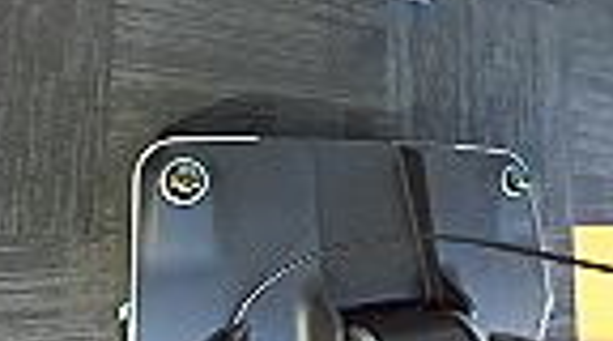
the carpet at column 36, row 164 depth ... 63.2 cm.
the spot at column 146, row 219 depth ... 43.0 cm.
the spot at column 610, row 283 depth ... 112.1 cm.
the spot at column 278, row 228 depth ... 49.3 cm.
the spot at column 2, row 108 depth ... 62.3 cm.
